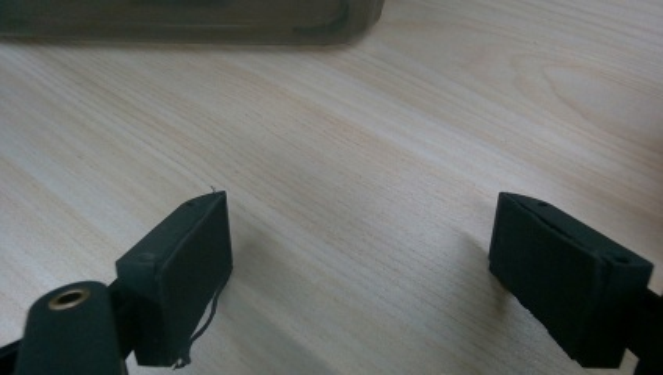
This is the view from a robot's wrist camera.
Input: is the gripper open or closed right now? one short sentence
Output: the gripper is open, with a clear gap between its fingers.
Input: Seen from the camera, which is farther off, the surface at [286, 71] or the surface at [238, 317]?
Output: surface at [286, 71]
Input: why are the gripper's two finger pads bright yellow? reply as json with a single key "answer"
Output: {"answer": "the finger pads aren't bright yellow, they're a dark, nearly black colour"}
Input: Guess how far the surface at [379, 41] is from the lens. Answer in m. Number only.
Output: 0.152
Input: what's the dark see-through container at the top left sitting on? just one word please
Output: table
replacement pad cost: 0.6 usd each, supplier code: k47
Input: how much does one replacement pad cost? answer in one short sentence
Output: one replacement pad costs 0.6 usd.
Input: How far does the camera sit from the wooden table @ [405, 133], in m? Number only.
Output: 0.127
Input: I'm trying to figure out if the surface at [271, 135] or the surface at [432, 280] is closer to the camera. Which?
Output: surface at [432, 280]
